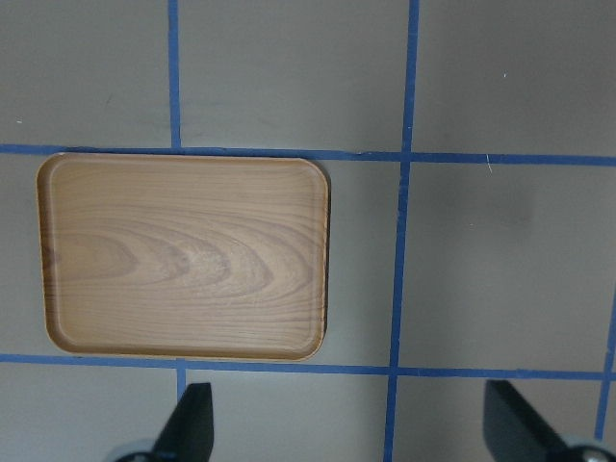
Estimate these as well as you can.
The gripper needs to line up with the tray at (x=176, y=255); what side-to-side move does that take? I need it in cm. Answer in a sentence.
The TCP must translate sideways to align with the tray at (x=176, y=255), by 16.0 cm left.
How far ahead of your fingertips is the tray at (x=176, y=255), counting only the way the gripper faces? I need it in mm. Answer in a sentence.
Moving straight along its axis, the tool tip reaches the level of the tray at (x=176, y=255) after 330 mm.
